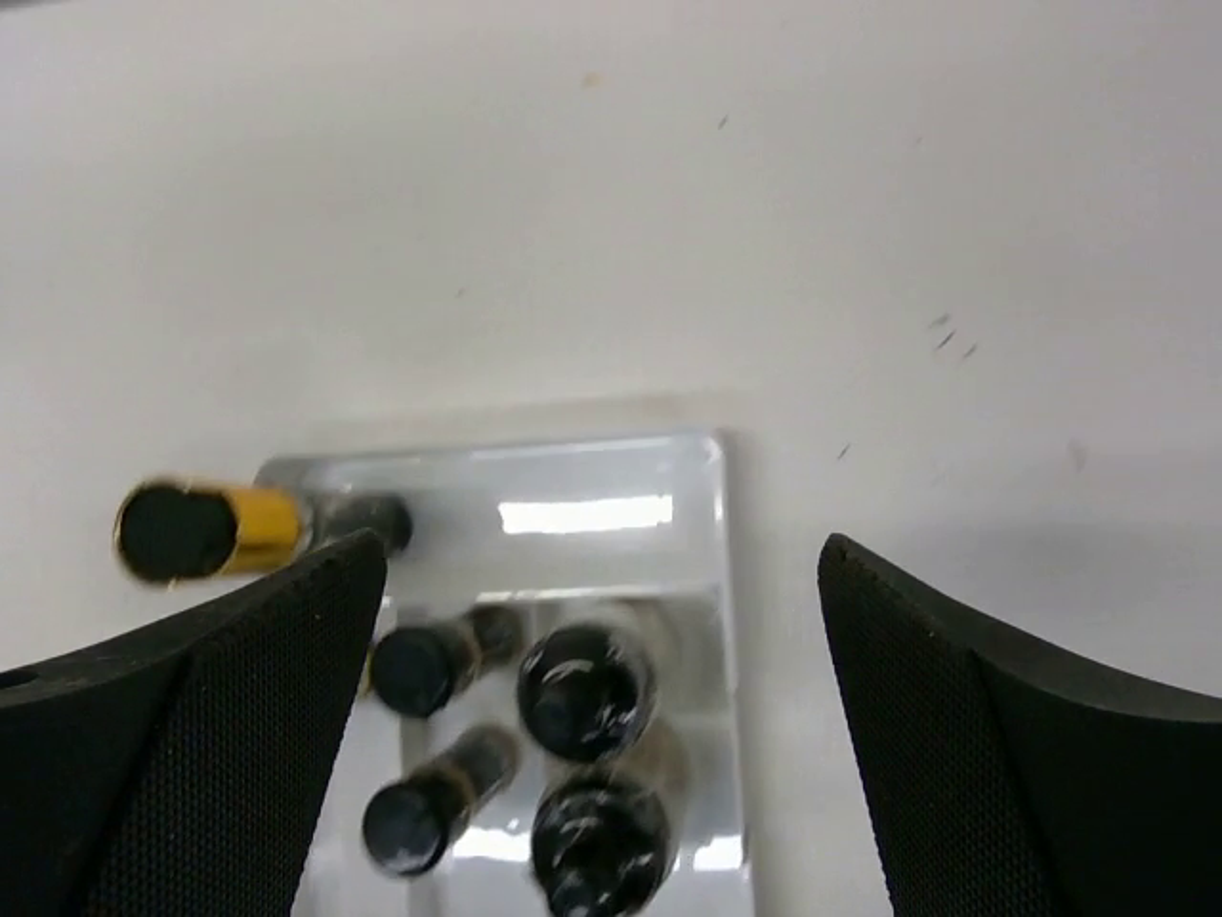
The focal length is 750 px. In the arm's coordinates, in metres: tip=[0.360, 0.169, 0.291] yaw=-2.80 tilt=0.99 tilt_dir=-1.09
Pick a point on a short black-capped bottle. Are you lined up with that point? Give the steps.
Short black-capped bottle: pixel (592, 677)
Where the gripper would land if it went straight down: (723, 538)
Error right in the image: about -0.043 m
Error up in the image: about -0.056 m
Image right, in the arm's axes = (cos(yaw), sin(yaw)) = (cos(-2.80), sin(-2.80)) = (-0.942, -0.335)
Image up, in the arm's axes = (-sin(yaw), cos(yaw)) = (0.335, -0.942)
Move = error right * image right + error up * image up = -0.043 * (-0.942, -0.335) + (-0.056) * (0.335, -0.942) = (0.022, 0.067) m
Target = tip + move = (0.360, 0.169) + (0.022, 0.067) = (0.382, 0.236) m
Length of the move = sqrt(0.022^2 + 0.067^2) = 0.071 m
Lined up (within 0.02 m)? 0.071 >= 0.02, so no
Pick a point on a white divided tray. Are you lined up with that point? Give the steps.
White divided tray: pixel (545, 530)
Where the gripper would land if it went straight down: (723, 538)
Error right in the image: about -0.102 m
Error up in the image: about 0.005 m
Image right, in the arm's axes = (cos(yaw), sin(yaw)) = (cos(-2.80), sin(-2.80)) = (-0.942, -0.335)
Image up, in the arm's axes = (-sin(yaw), cos(yaw)) = (0.335, -0.942)
Move = error right * image right + error up * image up = -0.102 * (-0.942, -0.335) + 0.005 * (0.335, -0.942) = (0.098, 0.029) m
Target = tip + move = (0.360, 0.169) + (0.098, 0.029) = (0.458, 0.198) m
Length of the move = sqrt(0.098^2 + 0.029^2) = 0.102 m
Lined up (within 0.02 m)? 0.102 >= 0.02, so no
